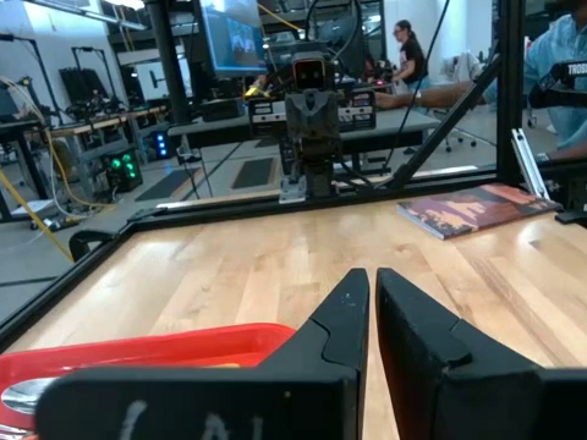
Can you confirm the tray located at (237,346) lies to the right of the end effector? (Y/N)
N
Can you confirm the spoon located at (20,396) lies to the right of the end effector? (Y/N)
N
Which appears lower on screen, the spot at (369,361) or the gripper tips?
In the picture, the spot at (369,361) appears lower than the gripper tips.
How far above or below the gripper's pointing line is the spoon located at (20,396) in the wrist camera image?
19.5 cm down in the tool frame.
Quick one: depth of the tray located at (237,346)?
38.6 cm from the camera.
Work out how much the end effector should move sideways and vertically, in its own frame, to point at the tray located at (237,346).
The gripper should go 10.5 cm left and 18.9 cm down.
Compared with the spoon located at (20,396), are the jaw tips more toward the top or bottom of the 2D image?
The jaw tips are nearer the top of the 2D image than the spoon located at (20,396).
